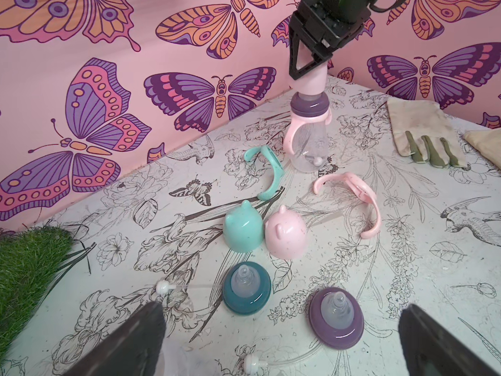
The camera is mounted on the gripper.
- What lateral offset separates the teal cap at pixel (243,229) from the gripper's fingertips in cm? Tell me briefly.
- Around 5.9 cm to the left.
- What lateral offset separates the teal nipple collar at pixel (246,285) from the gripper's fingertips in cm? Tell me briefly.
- Around 4.8 cm to the left.
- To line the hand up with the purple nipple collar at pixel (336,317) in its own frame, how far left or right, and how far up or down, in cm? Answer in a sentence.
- Move the gripper 6.4 cm to the right and 17.5 cm down.
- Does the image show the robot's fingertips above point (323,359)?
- Yes.
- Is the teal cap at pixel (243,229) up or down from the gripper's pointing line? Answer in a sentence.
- To aim directly at the teal cap at pixel (243,229), the end effector must shift, in its own frame, down.
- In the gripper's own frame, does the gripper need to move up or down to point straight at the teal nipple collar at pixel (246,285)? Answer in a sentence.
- For pointing at the teal nipple collar at pixel (246,285), the required vertical shift in the gripper's frame is down.
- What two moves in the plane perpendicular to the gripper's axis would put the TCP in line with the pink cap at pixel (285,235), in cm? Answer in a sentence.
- The sideways and vertical offset from the gripper's axis to the pink cap at pixel (285,235) is 0.4 cm to the right and 13.7 cm down.
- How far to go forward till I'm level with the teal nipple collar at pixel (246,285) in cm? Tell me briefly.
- Roughly 16.1 cm.
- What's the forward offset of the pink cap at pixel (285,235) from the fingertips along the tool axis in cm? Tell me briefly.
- 21.6 cm along the approach axis.
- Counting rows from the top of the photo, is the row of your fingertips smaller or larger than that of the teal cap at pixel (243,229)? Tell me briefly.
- The row number is larger for the fingertips.
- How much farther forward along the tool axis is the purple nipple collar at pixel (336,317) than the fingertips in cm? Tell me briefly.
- Roughly 12.3 cm ahead of the tips.
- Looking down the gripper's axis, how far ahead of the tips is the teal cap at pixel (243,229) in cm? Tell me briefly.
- 23.0 cm along the approach axis.
